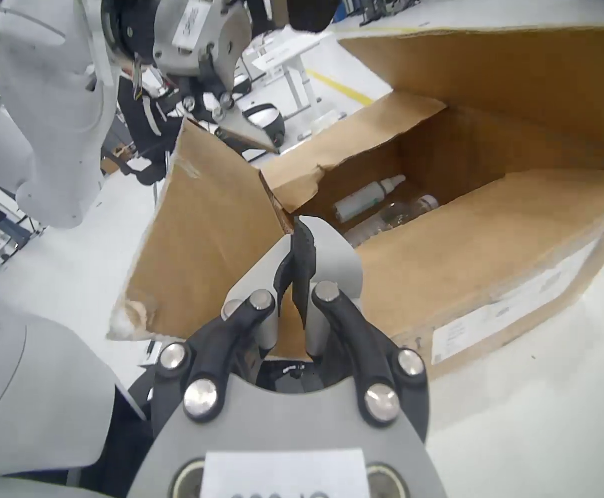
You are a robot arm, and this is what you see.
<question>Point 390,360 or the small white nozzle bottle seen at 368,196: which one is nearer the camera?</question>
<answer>point 390,360</answer>
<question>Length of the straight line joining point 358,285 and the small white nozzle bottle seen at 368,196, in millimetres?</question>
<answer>338</answer>
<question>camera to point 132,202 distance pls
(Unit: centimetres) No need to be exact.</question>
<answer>290</answer>
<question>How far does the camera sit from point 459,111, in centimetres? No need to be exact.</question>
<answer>25</answer>
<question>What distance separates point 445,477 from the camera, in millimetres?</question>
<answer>202</answer>
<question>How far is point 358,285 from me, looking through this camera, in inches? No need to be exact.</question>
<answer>4</answer>
